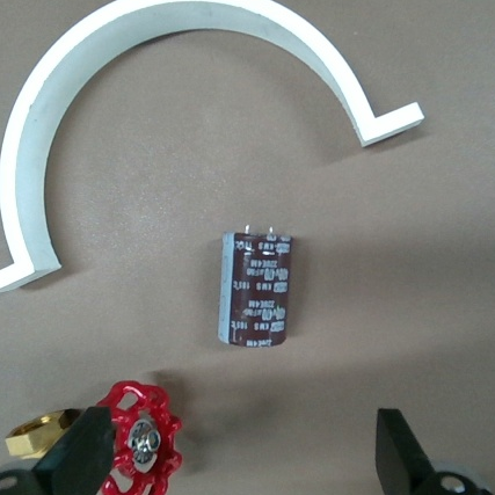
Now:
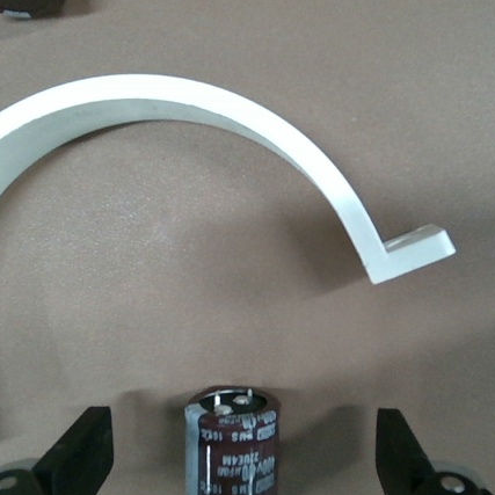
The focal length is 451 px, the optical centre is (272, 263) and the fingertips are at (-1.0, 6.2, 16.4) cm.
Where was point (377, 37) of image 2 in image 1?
out of view
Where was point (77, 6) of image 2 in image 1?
out of view
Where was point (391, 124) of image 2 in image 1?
[383, 38]
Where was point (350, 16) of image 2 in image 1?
out of view
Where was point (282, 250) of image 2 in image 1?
[298, 132]
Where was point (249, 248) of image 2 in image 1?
[274, 130]
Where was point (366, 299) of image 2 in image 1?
[359, 170]
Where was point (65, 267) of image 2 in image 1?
[133, 139]
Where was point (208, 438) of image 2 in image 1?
[241, 247]
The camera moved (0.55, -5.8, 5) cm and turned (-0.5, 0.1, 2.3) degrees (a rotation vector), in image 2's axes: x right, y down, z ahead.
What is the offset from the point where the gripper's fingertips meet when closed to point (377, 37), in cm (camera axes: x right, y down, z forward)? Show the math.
Match in image 1: out of view, so can't triangulate
Estimated depth ≈ 14.8 cm
Right of the camera = (x - centre x) * depth / focal length = (377 - 272) * 14.8 / 451 = 3.4 cm
Down from the camera = (y - centre y) * depth / focal length = (37 - 263) * 14.8 / 451 = -7.4 cm
Offset = (right, down, depth) - fingertips = (3.4, -7.4, 14.8) - (-1.0, 6.2, 16.4) = (4.4, -13.6, -1.6) cm
Would closing now pinch that exact spot? no
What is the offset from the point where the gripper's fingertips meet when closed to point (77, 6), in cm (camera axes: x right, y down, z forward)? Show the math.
Match in image 1: out of view, so can't triangulate
Estimated depth ≈ 15.1 cm
Right of the camera = (x - centre x) * depth / focal length = (77 - 272) * 15.1 / 451 = -6.5 cm
Down from the camera = (y - centre y) * depth / focal length = (6 - 263) * 15.1 / 451 = -8.6 cm
Offset = (right, down, depth) - fingertips = (-6.5, -8.6, 15.1) - (-1.0, 6.2, 16.4) = (-5.5, -14.8, -1.3) cm
Would closing now pinch that exact spot? no
